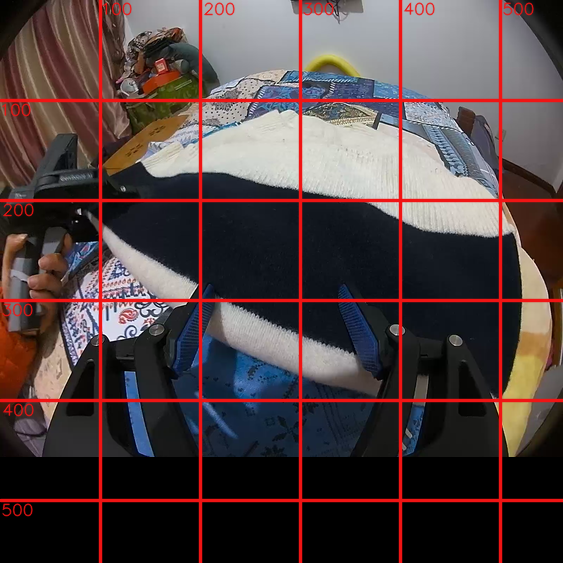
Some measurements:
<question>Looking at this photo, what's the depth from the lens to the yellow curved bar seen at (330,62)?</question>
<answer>0.982 metres.</answer>
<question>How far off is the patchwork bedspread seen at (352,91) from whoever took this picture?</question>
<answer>0.469 metres.</answer>
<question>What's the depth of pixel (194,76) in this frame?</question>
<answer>1.232 metres.</answer>
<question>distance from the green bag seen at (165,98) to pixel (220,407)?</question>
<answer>1.612 metres.</answer>
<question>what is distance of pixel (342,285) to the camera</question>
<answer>0.100 metres.</answer>
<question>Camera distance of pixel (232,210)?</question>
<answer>0.143 metres.</answer>
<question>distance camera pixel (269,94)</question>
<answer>0.527 metres.</answer>
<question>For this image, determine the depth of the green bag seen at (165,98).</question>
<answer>1.129 metres.</answer>
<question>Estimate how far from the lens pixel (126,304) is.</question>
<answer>0.127 metres.</answer>
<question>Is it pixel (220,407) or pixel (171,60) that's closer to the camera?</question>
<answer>Pixel (220,407).</answer>
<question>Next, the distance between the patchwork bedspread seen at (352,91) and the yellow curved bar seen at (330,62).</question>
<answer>0.845 metres.</answer>
